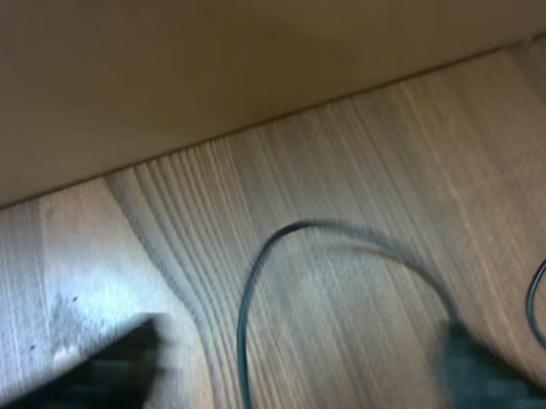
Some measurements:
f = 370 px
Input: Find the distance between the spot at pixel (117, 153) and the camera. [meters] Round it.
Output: Estimated at 0.26 meters.
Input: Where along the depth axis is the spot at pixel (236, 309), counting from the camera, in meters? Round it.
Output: About 0.24 meters.
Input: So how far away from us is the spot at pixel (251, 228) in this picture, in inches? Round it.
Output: Maybe 10 inches.
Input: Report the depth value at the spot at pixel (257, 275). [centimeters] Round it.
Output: Maybe 25 centimeters.
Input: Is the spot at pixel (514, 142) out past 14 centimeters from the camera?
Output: yes
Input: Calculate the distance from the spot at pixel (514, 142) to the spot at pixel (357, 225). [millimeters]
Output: 126 millimeters or so.
